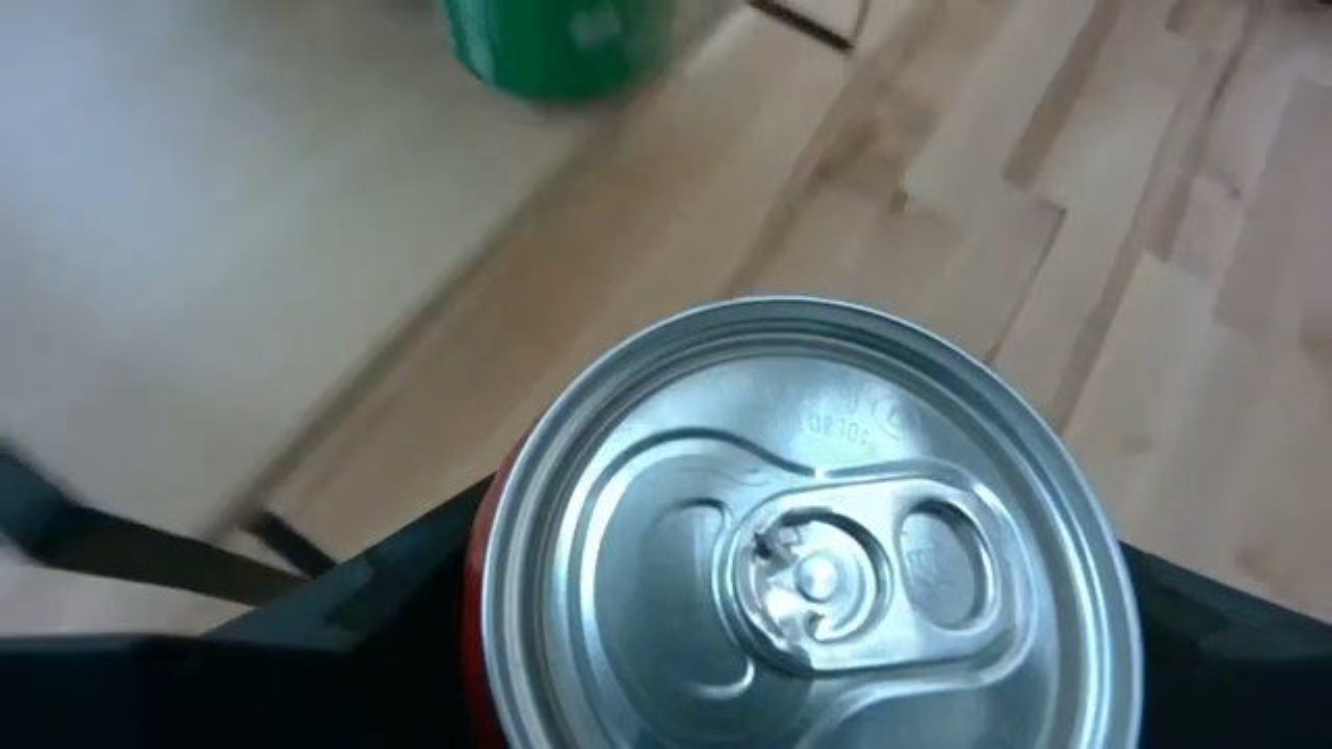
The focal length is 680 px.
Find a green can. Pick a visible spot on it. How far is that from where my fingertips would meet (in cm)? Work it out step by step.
Where the fingertips would meet: pixel (734, 498), depth ~ 11.0 cm
Green can: pixel (556, 42), depth ~ 16.4 cm
Ahead = object depth - fingertip depth = 16.4 - 11.0 = 5.4 cm
Right of the fingertips ~ -3.8 cm
Down from the fingertips ~ -10.2 cm
Distance = sqrt(ahead**2 + right**2 + down**2) = sqrt(5.4**2 + (-3.8)**2 + (-10.2)**2) = 12.2 cm
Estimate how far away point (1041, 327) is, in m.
0.344
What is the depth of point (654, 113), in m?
0.383
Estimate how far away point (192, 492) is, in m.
0.142
